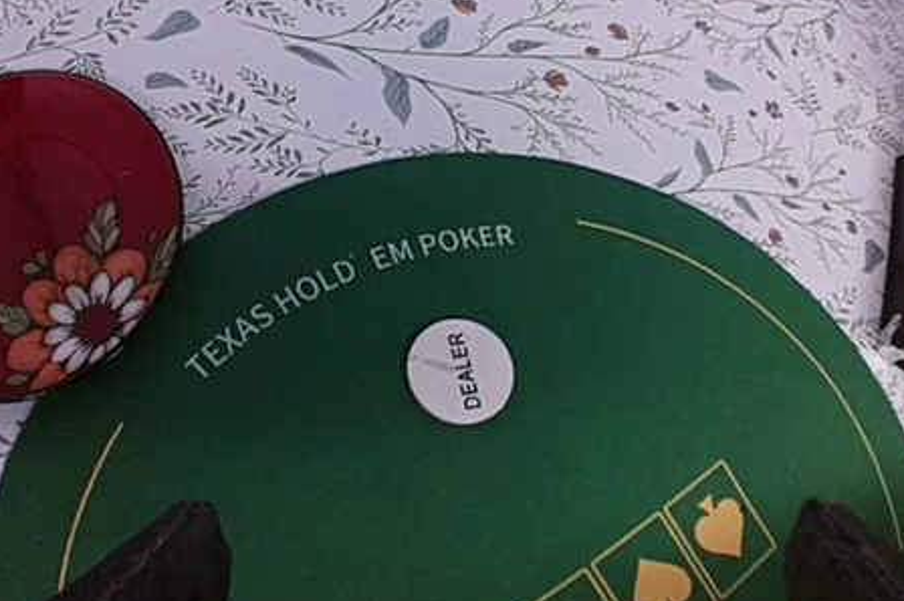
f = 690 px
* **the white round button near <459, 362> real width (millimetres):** 47
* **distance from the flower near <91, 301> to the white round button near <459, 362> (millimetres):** 159
